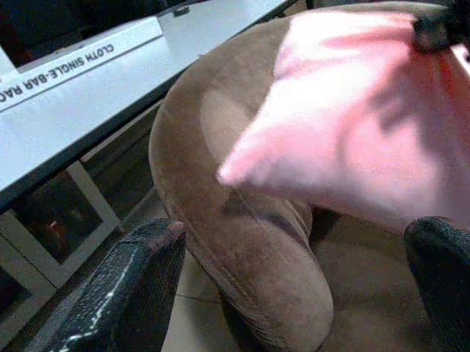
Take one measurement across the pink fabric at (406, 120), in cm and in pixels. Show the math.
Actual size ≈ 16.7 cm
Endpoints: (376, 223), (426, 54)
Apparent size = √((426 − 376)² + (223 − 54)²) = 176 px
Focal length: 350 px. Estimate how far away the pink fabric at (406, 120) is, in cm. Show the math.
Depth = focal length × actual size / apparent size = 350 × 16.7 / 176 = 33.2 cm
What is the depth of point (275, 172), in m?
0.360
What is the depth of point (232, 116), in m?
0.593
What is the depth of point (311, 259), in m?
0.498
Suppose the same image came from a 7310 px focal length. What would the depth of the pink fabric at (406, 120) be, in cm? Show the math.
Depth = focal length × actual size / apparent size = 7310 × 16.7 / 176 = 693.6 cm
